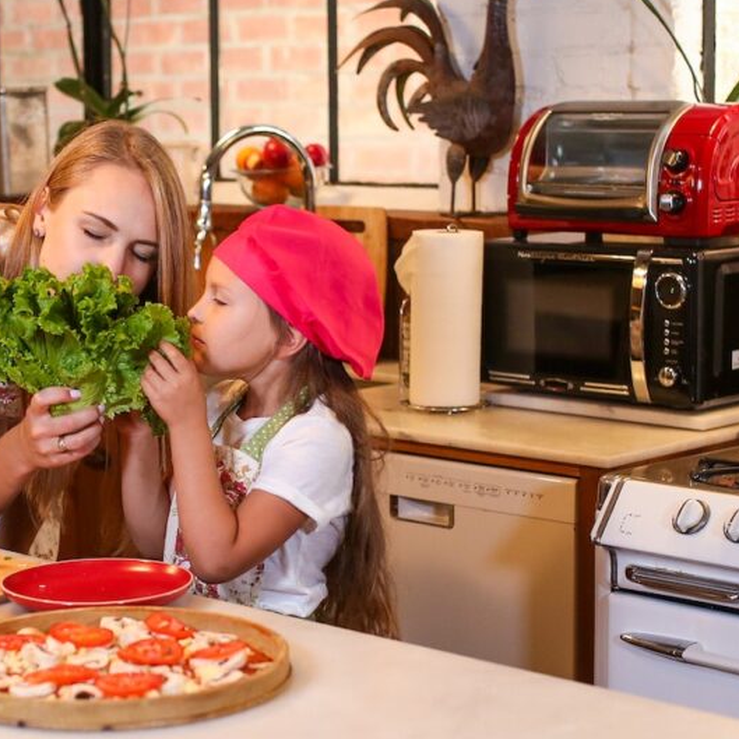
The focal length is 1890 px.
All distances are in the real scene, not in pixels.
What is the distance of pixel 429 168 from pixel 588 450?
4.73ft

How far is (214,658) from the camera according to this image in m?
1.80

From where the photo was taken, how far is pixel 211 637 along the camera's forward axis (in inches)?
73.9

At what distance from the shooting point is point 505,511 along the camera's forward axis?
10.5ft

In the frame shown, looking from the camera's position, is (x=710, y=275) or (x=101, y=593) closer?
(x=101, y=593)

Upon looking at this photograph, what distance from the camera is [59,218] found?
8.25 ft

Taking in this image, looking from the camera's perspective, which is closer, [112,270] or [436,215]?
[112,270]

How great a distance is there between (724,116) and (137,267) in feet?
4.19

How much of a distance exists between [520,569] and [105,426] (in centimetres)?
89

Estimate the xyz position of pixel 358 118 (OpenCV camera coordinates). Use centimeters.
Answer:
(-3, -61, 455)

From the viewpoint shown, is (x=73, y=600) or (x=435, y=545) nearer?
(x=73, y=600)

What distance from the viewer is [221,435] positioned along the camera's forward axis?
259 centimetres

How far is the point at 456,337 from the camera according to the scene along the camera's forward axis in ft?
11.5

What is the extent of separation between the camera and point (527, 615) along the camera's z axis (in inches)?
126

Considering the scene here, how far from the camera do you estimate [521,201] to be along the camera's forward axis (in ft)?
11.7

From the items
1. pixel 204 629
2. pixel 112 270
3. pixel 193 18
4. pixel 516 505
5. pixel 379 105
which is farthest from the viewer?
pixel 193 18

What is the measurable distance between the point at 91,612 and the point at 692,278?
1.66 meters

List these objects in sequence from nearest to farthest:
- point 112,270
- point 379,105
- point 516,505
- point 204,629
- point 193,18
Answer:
1. point 204,629
2. point 112,270
3. point 516,505
4. point 379,105
5. point 193,18

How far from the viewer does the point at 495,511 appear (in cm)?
321

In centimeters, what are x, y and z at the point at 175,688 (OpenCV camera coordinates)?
(-18, 29, 171)

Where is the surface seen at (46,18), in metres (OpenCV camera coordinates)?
(-0.91, -0.99, 5.27)

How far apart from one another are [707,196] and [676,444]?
0.44 m

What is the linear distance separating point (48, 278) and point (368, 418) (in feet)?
2.74
